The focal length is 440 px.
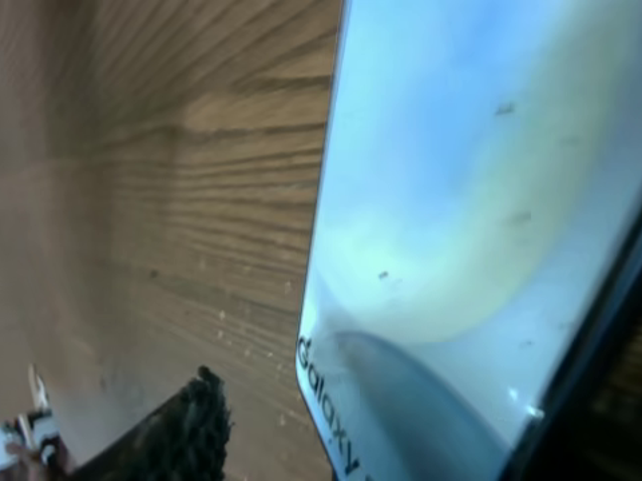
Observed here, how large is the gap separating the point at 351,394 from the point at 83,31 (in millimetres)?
226

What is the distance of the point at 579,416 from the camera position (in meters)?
0.079

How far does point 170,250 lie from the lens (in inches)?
8.06

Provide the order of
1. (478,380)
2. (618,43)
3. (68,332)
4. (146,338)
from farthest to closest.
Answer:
1. (68,332)
2. (146,338)
3. (478,380)
4. (618,43)

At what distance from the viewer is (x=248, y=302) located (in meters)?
0.163

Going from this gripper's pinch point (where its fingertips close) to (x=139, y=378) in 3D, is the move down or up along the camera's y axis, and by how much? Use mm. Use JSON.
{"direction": "down", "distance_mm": 54}

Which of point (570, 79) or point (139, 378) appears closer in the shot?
point (570, 79)

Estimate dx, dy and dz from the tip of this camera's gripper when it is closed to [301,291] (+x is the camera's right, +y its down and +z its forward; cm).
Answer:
(-1.3, -1.8, 4.2)

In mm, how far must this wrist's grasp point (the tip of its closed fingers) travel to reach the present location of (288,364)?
61

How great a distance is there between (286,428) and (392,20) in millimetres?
140

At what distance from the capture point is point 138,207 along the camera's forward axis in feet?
0.729

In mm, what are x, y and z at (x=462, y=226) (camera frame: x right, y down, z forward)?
(28, -3, 85)

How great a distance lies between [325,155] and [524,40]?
0.174 feet

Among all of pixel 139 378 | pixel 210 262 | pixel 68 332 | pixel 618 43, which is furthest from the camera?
pixel 68 332

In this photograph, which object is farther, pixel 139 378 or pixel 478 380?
pixel 139 378

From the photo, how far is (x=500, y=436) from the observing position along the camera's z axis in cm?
7.7

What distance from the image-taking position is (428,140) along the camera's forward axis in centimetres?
8.7

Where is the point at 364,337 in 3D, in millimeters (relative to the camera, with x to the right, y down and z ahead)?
(11, 24, 108)

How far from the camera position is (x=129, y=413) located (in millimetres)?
327

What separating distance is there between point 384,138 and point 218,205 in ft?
0.284

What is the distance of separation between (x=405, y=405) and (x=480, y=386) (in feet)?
0.054

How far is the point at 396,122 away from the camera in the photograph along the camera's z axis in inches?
3.60

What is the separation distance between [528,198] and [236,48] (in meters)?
0.101

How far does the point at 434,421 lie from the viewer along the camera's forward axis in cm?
8.7

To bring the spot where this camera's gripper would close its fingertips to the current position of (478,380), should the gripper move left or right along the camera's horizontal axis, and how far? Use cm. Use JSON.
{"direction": "right", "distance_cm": 2.4}

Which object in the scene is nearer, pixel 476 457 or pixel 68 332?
pixel 476 457

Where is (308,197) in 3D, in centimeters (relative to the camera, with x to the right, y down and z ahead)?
(-0.3, -1.2, 12.5)
